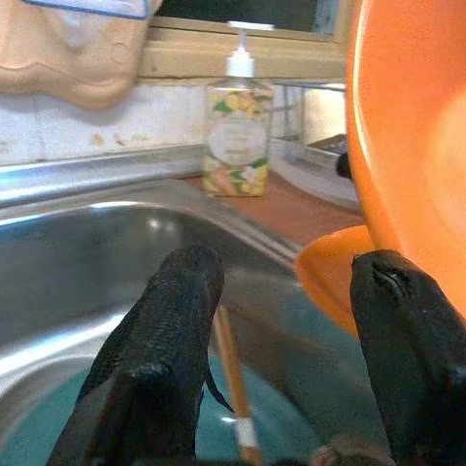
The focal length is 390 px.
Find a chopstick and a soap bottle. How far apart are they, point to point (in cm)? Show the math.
Chopstick: pixel (225, 340), depth: about 38.4 cm
Soap bottle: pixel (239, 102), depth: about 41.4 cm
Gap in the image plane: about 24.3 cm
Depth gap = 41.4 - 38.4 = 3.0 cm
Straight-line distance = sqrt(gap in the image plane^2 + depth gap^2) = sqrt(24.3^2 + 3.0^2) = 24.5 cm
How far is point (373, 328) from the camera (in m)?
0.08
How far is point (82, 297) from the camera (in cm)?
40.4
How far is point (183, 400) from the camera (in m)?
0.06
